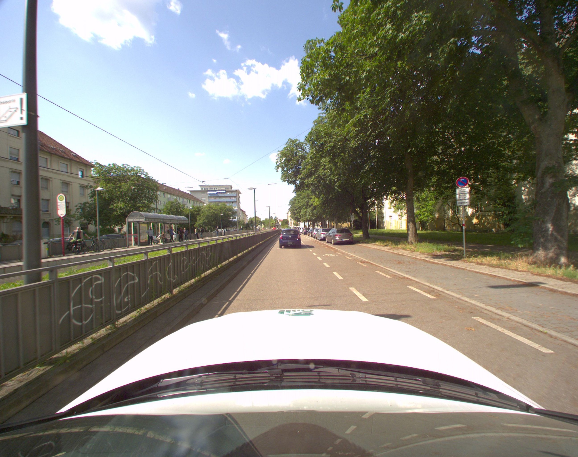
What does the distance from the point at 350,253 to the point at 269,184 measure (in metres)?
22.8

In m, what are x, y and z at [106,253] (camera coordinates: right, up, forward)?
(-11.79, -1.61, 13.66)

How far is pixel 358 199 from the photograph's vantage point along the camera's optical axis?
2383cm

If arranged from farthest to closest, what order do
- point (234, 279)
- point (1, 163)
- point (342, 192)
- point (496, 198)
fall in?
1. point (1, 163)
2. point (496, 198)
3. point (342, 192)
4. point (234, 279)

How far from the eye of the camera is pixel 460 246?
11295 mm

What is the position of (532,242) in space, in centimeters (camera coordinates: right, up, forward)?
(775, -49, 701)

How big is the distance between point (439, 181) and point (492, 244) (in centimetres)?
663

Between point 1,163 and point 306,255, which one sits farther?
point 1,163

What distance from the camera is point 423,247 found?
12.1 m

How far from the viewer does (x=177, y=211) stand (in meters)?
43.1

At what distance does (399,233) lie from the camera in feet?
88.0

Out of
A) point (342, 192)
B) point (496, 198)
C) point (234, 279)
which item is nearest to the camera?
point (234, 279)

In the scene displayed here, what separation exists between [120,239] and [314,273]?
60.2 ft

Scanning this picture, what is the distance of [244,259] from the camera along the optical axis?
9897 mm

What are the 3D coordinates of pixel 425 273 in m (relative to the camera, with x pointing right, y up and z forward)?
(4.16, -1.43, 6.80)

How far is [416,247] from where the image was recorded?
40.9 ft

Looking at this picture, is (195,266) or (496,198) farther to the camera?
(496,198)

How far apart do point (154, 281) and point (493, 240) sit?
1699 centimetres

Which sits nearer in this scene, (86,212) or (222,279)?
(222,279)

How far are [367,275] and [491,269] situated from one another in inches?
147

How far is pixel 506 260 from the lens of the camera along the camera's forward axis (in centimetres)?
737

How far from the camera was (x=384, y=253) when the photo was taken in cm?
1174

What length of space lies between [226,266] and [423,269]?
22.0ft
